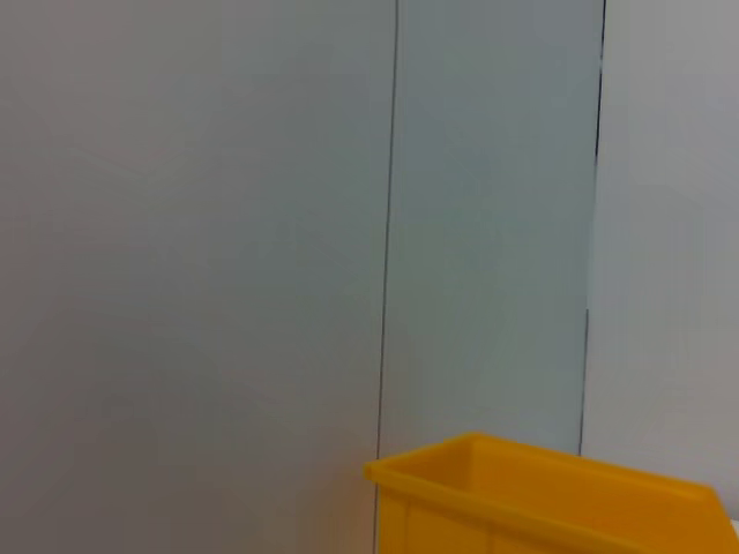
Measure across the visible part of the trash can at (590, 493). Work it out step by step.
Real span ~ 22.0 cm
Opposite edges: (379, 493), (716, 493)
Span in the image = 716 - 379 = 337 px
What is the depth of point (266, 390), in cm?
47.1
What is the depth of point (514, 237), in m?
0.728
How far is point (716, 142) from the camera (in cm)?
80.0
